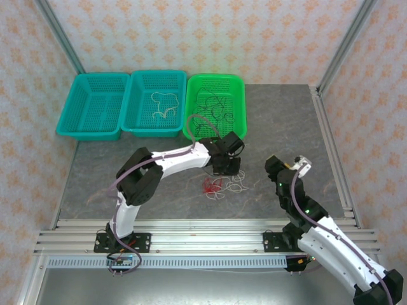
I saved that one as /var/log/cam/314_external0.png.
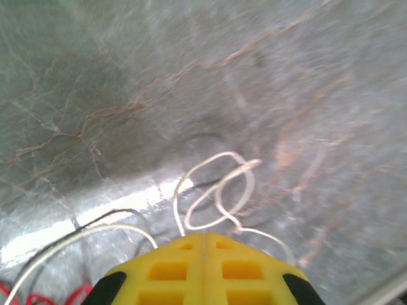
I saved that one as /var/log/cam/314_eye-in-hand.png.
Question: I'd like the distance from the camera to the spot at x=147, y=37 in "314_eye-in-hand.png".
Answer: 10.7 cm

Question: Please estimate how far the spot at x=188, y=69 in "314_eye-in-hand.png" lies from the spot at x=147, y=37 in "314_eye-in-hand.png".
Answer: 2.3 cm

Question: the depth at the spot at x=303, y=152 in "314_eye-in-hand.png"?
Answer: 16.1 cm

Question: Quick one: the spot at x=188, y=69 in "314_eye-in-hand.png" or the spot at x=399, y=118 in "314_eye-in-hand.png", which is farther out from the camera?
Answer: The spot at x=399, y=118 in "314_eye-in-hand.png"

